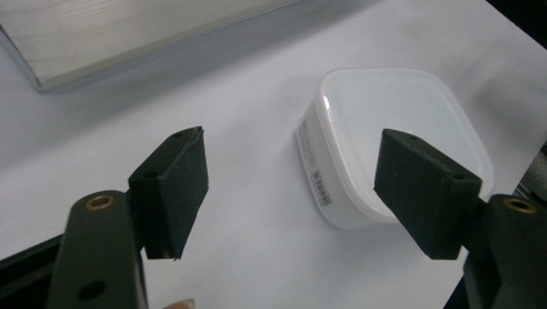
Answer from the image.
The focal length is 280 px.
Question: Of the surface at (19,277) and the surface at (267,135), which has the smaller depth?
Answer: The surface at (19,277)

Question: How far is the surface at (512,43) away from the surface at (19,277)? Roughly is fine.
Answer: 589 mm

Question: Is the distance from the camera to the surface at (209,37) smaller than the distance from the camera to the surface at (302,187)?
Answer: Nope

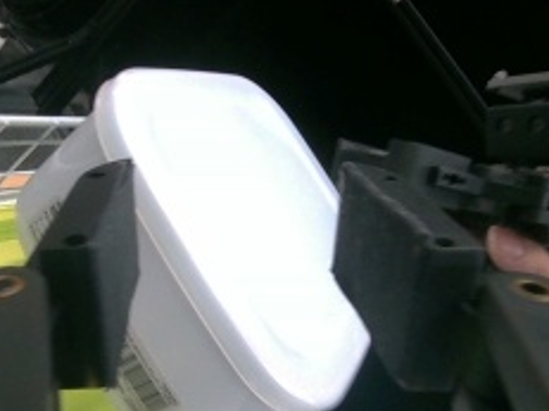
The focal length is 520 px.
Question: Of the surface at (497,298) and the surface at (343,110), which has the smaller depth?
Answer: The surface at (497,298)

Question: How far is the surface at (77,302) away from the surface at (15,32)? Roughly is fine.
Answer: 1853 mm

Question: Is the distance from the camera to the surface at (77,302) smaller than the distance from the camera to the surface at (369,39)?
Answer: Yep

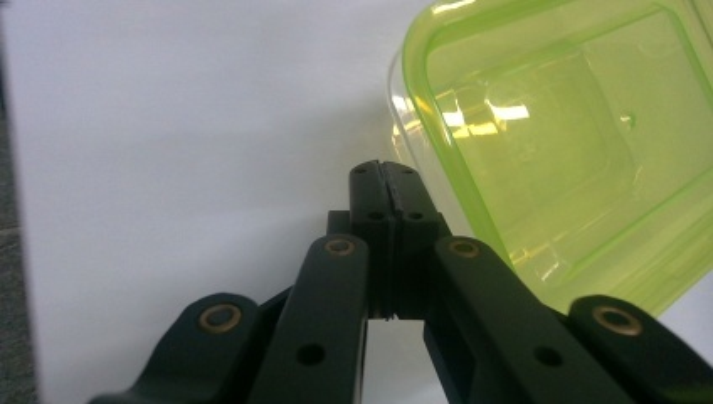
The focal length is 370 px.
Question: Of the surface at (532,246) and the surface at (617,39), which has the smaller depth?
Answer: The surface at (532,246)

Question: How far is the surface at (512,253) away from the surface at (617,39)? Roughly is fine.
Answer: 140 mm

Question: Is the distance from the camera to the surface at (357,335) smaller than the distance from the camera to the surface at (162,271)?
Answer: Yep

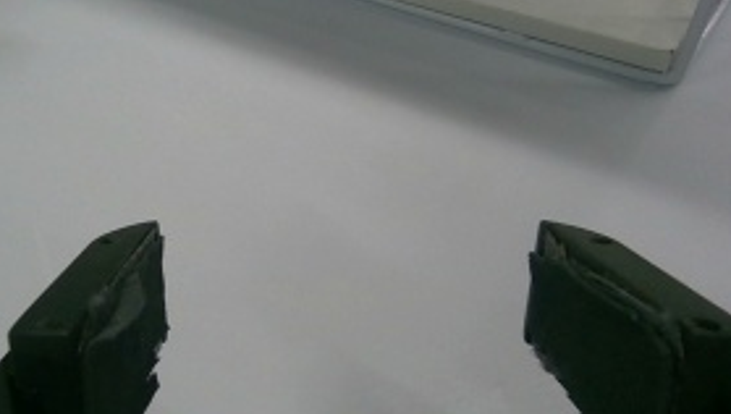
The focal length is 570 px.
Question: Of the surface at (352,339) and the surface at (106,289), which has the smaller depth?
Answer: The surface at (106,289)

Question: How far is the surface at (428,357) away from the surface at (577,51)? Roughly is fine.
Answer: 129 mm

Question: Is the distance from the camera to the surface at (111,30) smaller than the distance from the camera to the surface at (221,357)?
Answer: Nope

